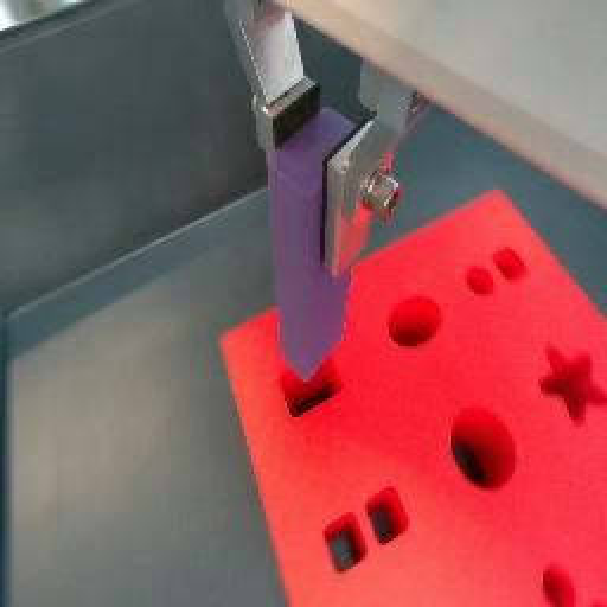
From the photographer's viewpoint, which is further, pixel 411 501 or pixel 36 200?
pixel 36 200

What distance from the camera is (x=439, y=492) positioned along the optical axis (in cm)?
19.8

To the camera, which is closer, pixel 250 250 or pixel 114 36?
pixel 114 36

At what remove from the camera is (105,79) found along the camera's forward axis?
27.8 centimetres

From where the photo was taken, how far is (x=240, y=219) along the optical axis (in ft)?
1.168

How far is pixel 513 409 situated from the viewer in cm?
21.3

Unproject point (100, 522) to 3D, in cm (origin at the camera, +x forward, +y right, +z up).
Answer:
(25.0, -13.3, -11.2)

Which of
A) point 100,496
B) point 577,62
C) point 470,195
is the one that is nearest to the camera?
point 577,62

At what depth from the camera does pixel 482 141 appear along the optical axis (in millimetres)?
379

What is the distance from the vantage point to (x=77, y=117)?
0.924 ft

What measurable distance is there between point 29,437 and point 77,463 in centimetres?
4.5

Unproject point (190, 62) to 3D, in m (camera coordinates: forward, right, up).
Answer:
(0.297, -0.085, 0.146)

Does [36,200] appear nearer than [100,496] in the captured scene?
No

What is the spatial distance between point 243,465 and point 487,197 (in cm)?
23.5

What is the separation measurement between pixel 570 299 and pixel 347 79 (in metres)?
0.236

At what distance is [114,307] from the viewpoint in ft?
1.061

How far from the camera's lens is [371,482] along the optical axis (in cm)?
20.2

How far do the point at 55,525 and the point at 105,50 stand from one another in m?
0.256

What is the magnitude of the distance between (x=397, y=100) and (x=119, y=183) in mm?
285

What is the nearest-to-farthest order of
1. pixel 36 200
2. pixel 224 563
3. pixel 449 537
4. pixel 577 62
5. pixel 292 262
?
pixel 577 62
pixel 292 262
pixel 449 537
pixel 224 563
pixel 36 200

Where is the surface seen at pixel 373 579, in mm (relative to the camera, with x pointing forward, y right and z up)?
(183, 38, -104)

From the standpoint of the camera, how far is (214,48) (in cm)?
29.9

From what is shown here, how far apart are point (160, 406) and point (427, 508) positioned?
196 millimetres
